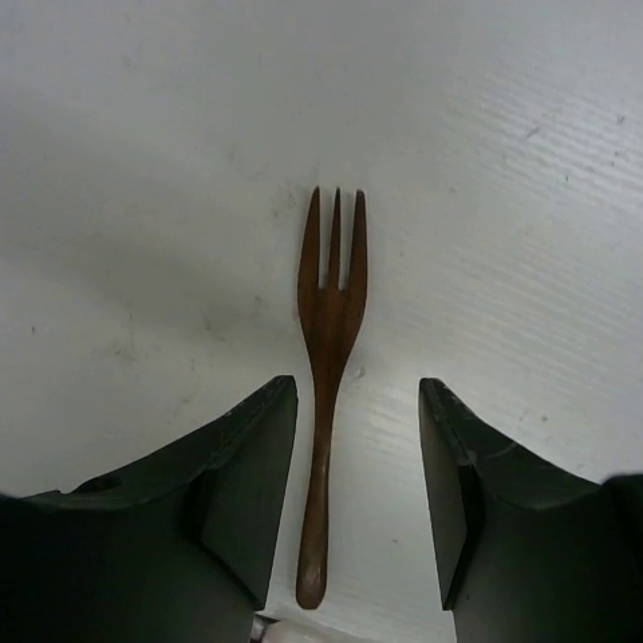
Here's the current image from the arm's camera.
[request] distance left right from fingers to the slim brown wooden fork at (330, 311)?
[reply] Left by 1.3 cm
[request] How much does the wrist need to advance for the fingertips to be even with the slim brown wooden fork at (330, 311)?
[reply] 3.9 cm
